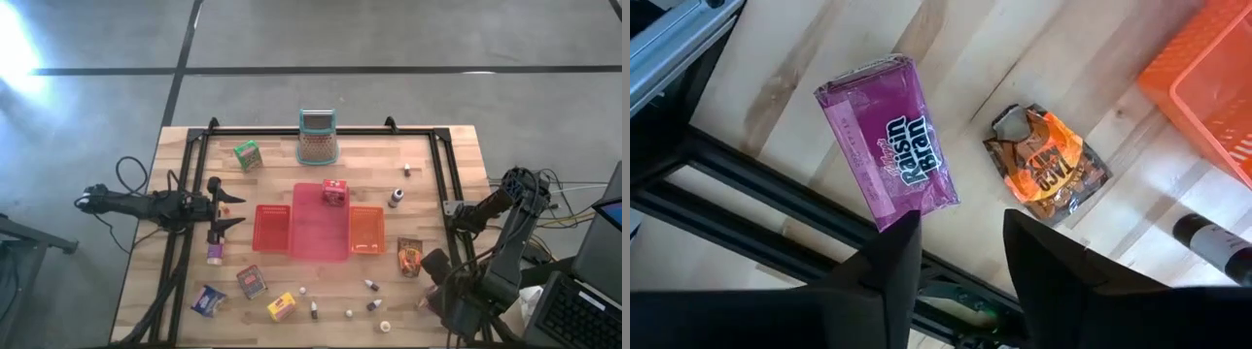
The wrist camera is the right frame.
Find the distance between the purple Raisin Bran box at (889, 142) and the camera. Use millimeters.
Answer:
132mm
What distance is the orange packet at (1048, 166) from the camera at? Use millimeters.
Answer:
277mm
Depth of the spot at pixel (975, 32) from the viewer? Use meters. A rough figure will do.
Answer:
0.24m
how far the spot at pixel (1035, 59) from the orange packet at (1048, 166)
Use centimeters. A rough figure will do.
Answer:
9cm
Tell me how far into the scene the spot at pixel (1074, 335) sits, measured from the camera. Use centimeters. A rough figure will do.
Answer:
6cm
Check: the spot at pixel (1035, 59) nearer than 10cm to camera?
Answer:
no
